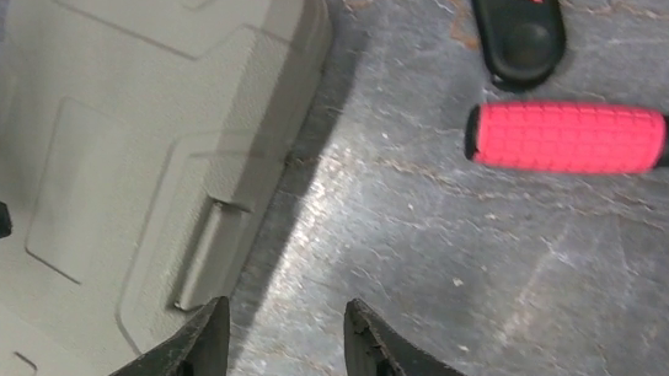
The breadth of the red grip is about 0.021 metres.
